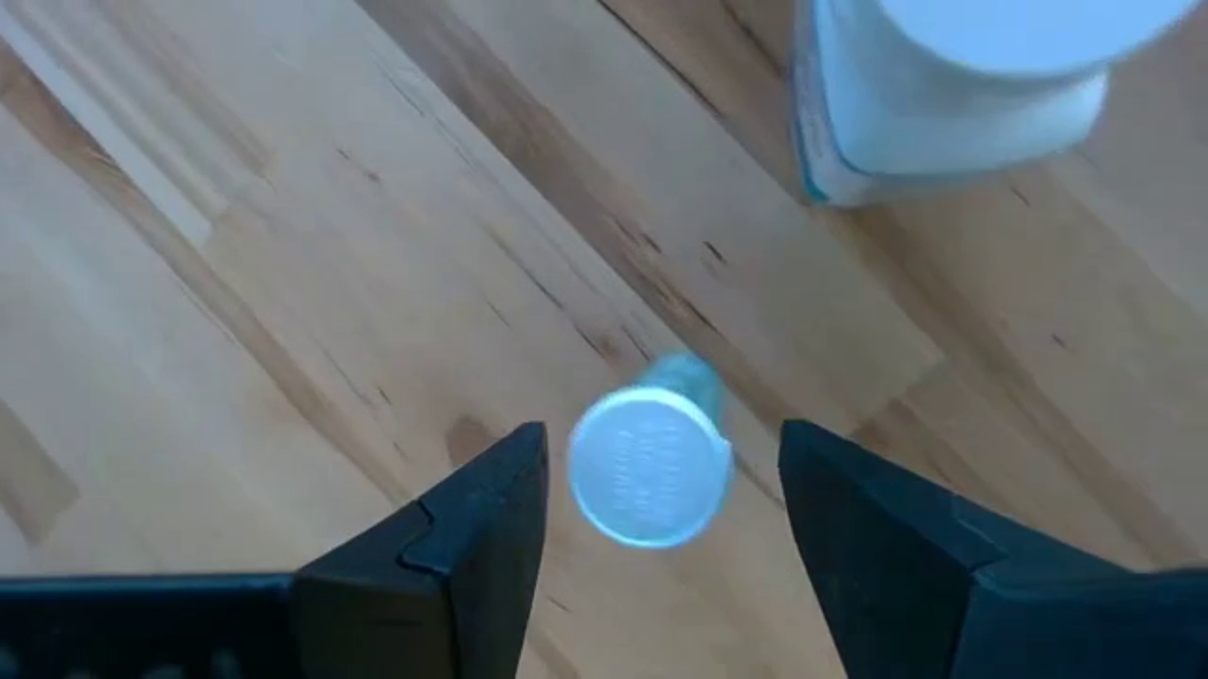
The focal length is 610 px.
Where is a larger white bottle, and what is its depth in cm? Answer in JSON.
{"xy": [944, 95], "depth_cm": 7.4}
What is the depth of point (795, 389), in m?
0.155
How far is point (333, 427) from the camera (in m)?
0.180
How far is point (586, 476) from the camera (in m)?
0.102
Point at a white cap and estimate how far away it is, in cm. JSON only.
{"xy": [650, 468], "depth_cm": 10.1}
